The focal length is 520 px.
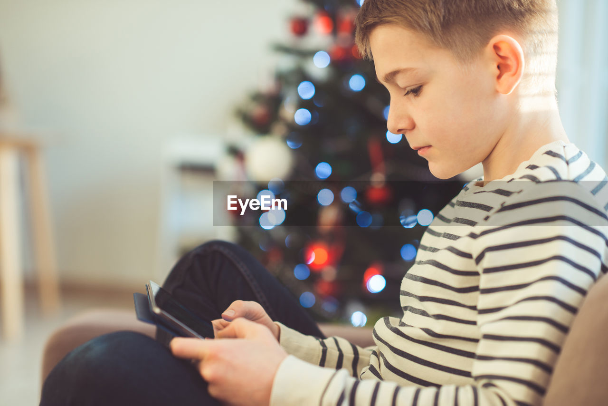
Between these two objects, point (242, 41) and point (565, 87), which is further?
point (242, 41)

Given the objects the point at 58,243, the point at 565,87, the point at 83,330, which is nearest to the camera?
the point at 83,330

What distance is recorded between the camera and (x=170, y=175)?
2455 mm

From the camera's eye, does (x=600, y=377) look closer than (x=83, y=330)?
Yes

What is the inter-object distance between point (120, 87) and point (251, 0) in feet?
2.71

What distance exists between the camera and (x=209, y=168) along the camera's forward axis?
241 centimetres

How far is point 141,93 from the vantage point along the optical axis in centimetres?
272

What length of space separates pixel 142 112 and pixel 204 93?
36cm

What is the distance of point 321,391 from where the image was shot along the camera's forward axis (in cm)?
42

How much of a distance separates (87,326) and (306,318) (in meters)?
0.30

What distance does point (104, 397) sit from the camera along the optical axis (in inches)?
15.8

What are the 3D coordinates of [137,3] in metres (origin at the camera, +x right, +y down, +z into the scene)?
(-0.87, -1.04, 2.70)

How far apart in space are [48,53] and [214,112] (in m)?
1.01

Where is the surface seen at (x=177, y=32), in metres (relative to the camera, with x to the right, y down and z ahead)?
(-0.65, -0.88, 2.68)

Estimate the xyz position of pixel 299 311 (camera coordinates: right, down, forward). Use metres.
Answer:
(-0.01, 0.14, 0.68)

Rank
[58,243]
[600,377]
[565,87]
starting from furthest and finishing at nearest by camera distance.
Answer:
[58,243], [565,87], [600,377]

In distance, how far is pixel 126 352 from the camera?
0.42m

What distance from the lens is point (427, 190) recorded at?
63.9 inches

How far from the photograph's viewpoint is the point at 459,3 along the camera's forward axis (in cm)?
51

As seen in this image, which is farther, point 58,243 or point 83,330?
point 58,243

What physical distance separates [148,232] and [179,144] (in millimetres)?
592

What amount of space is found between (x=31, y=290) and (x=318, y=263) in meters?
1.85

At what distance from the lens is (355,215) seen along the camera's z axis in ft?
5.43
